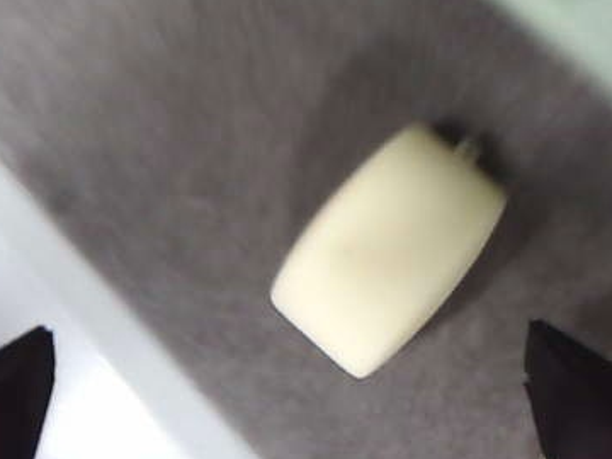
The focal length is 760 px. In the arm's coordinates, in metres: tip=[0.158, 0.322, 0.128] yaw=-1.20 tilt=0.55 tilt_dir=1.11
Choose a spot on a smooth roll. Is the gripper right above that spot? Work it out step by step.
Smooth roll: pixel (390, 250)
Spot straight below the gripper: (386, 303)
Gap right in the picture ≈ 0.001 m
Gap up in the picture ≈ 0.013 m
Picture right, in the arm's axes = (cos(yaw), sin(yaw)) = (cos(-1.20), sin(-1.20)) = (0.362, -0.932)
Picture up, in the arm's axes = (-sin(yaw), cos(yaw)) = (0.932, 0.362)
Move = gap right × picture right + gap up × picture up = 0.001 × (0.362, -0.932) + 0.013 × (0.932, 0.362) = (0.012, 0.004) m
Target = tip + move = (0.158, 0.322) + (0.012, 0.004) = (0.170, 0.326) m
Distance to move = √(0.012² + 0.004²) = 0.013 m
Lined up (within 0.02 m)? 0.013 < 0.02, so yes
